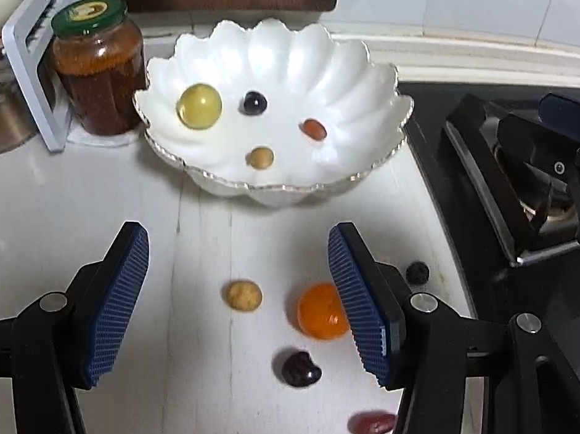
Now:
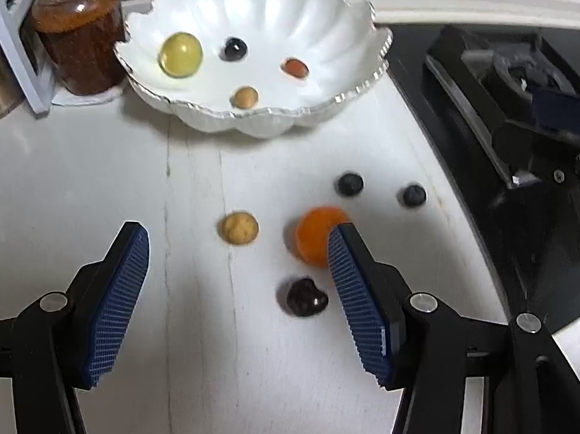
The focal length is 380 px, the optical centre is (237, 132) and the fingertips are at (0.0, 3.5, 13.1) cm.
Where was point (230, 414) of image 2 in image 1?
out of view
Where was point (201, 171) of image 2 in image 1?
[211, 232]
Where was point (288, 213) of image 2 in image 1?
[292, 286]
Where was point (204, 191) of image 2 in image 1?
[213, 252]
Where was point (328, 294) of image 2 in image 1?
[322, 367]
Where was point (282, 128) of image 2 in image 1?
[294, 200]
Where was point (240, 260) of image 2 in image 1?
[241, 326]
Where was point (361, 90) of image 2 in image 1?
[377, 165]
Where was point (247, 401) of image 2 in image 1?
out of view
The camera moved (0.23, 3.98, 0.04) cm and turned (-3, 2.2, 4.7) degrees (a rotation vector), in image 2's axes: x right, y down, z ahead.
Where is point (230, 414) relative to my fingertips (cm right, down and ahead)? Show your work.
In image 1: out of view, so can't triangulate
Depth by eye ≈ 19.6 cm
Right of the camera ≈ -0.4 cm
Down from the camera ≈ 18.3 cm
Offset = (right, down, depth) - fingertips = (-0.4, 18.3, 19.6) - (0.0, 3.5, 13.1) = (-0.4, 14.8, 6.5) cm
Would closing now pinch that exact spot? no
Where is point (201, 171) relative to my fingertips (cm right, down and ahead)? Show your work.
In image 1: (211, 232)
Lens distortion: small
Corrected for the turn = (211, 232) rotated by (3, -2.2, -4.7) degrees = (204, 214)
Disparity in y = 214 - 171 = 43 px
Pixels from centre = 214 - 132 = 82 px
Depth = (focal length · move down - pixels from centre · move ahead) / disparity = (380 · 3.98 - 82 · 0.04) / 43 = (1512.4 - 3.28) / 43 = 1509.12 / 43 = 35.1 cm
Right of the camera = (x - centre x) · depth / focal length = (201 - 237) · 35.1 / 380 = -3.3 cm
Down from the camera = (y - centre y) · depth / focal length = (171 - 132) · 35.1 / 380 = 3.6 cm
Offset = (right, down, depth) - fingertips = (-3.3, 3.6, 35.1) - (0.0, 3.5, 13.1) = (-3.3, 0.1, 22.0) cm
Would closing now pinch that exact spot? no
